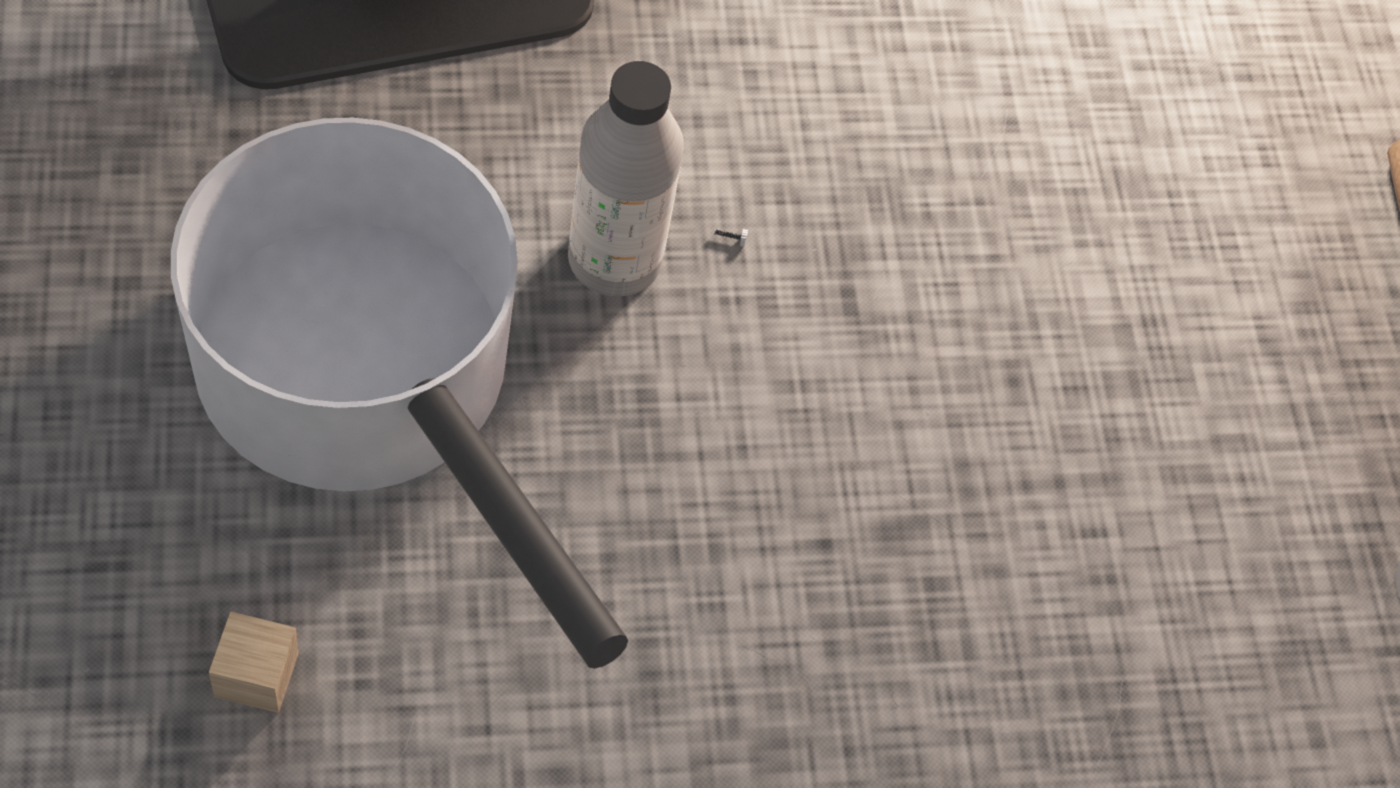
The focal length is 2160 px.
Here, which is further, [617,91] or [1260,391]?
[1260,391]

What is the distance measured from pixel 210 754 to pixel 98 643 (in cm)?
8.1

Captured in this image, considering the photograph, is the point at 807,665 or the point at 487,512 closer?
the point at 487,512

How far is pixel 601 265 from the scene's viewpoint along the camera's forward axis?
1.17m

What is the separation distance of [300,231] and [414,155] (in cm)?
9.6

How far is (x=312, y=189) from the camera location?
45.41 inches

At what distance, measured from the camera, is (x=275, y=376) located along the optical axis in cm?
113.7

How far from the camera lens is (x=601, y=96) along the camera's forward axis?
1.25 meters

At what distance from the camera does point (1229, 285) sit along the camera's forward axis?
124.1 centimetres

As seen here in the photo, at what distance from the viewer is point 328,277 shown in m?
1.17

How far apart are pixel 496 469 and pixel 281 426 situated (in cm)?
11.9

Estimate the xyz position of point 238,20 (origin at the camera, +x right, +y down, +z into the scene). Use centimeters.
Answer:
(-26.5, -21.4, 123.9)

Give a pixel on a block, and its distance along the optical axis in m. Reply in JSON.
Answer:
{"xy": [254, 662], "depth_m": 1.030}

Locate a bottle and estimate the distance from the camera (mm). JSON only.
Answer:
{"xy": [626, 184], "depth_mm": 1096}

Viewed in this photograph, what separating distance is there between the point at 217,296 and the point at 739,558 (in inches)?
12.31

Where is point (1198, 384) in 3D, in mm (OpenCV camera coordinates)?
(278, -5, 1206)

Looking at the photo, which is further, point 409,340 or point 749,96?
point 749,96

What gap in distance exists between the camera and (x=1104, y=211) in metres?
1.26

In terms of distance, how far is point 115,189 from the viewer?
1186mm
